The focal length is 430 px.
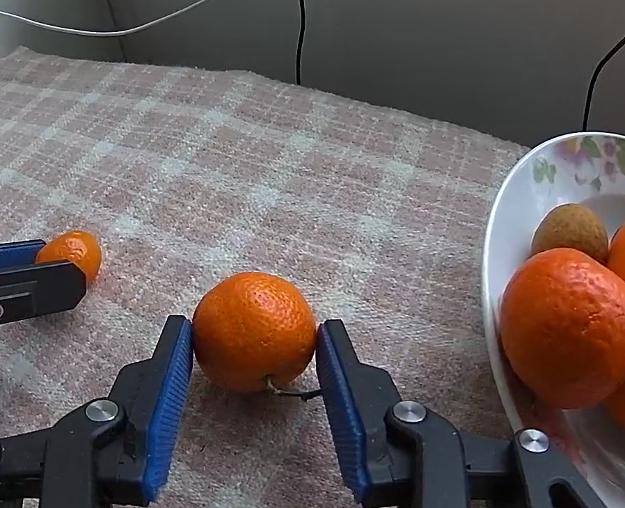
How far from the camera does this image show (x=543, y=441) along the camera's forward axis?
0.072m

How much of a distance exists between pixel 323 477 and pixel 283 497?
13 mm

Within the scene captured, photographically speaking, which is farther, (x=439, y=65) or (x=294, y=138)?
(x=439, y=65)

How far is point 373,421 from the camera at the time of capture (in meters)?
0.082

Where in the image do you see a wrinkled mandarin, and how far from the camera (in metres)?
[571, 329], 0.080 metres

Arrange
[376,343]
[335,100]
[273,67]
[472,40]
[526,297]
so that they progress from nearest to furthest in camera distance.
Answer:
[526,297] < [376,343] < [335,100] < [472,40] < [273,67]

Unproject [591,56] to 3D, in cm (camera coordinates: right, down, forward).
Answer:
(21.9, -14.1, 25.0)

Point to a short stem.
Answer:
[285, 392]

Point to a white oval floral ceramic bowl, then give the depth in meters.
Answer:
(588,162), 0.156 meters

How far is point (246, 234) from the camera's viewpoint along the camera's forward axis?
0.560 ft

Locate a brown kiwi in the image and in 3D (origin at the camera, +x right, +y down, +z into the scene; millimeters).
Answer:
(571,233), at (81, -5, 117)

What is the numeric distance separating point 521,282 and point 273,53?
0.331 meters

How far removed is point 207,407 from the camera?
0.424 feet

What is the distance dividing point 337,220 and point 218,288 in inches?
2.78

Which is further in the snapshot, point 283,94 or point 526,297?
point 283,94

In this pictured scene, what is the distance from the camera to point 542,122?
31.1 cm

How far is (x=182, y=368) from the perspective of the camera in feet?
0.335

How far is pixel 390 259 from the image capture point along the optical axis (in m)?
0.164

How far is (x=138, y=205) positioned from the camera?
0.180 metres

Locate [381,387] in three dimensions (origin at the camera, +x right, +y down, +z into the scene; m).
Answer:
(0.016, 0.030, 0.094)

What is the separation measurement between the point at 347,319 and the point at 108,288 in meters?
0.092
